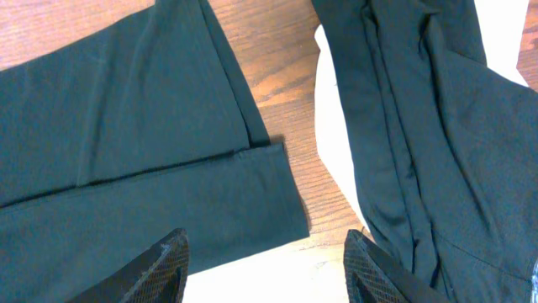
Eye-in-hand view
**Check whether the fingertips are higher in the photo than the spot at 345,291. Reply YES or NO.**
YES

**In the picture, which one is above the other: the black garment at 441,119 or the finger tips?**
the black garment at 441,119

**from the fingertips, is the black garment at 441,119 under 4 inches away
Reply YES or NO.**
NO

